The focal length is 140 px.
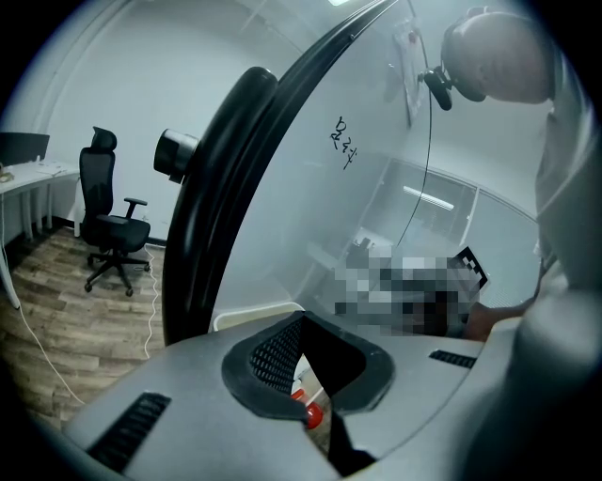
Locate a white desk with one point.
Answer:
[28, 178]

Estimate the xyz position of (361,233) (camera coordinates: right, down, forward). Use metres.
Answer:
(0.114, -0.017, 0.256)

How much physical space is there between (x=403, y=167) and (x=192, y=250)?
0.430 m

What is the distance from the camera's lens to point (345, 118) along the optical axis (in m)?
0.101

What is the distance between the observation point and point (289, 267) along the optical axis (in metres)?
0.149

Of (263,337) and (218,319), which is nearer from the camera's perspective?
(263,337)

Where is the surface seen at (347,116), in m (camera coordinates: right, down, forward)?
(0.042, -0.116, 0.101)

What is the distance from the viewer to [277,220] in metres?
0.109

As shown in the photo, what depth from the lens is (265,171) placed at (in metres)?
0.083

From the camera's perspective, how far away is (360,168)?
6.08 inches

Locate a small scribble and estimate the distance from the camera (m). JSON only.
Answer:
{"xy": [346, 145], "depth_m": 0.119}

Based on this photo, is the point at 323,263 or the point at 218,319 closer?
the point at 218,319

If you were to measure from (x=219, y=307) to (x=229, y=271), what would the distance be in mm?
38

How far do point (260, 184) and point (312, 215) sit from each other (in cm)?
6.4

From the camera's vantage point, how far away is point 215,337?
62mm

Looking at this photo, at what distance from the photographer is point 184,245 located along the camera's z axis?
0.204 feet

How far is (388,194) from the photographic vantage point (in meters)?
0.283

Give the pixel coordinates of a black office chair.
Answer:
(109,221)

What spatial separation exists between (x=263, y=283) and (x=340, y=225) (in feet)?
0.386

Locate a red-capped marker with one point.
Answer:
(311, 413)

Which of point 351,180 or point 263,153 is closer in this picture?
point 263,153
